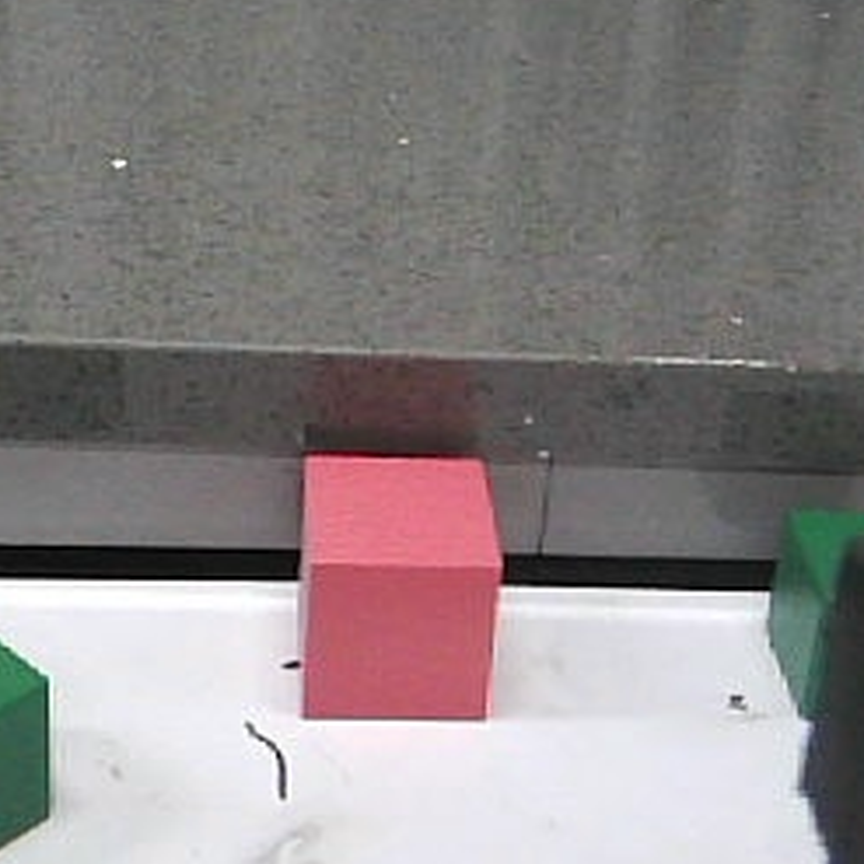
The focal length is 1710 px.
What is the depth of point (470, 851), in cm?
49.7
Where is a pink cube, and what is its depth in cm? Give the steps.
Pixel: (404, 540)
Endpoints: (400, 459), (400, 718)
Size in the image = 718 - 459 = 259 px
True size ~ 8.2 cm
Distance = focal length * true size / size in the image = 1710 * 8.2 / 259 = 54.1 cm
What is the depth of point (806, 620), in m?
0.554
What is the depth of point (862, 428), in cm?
58.7
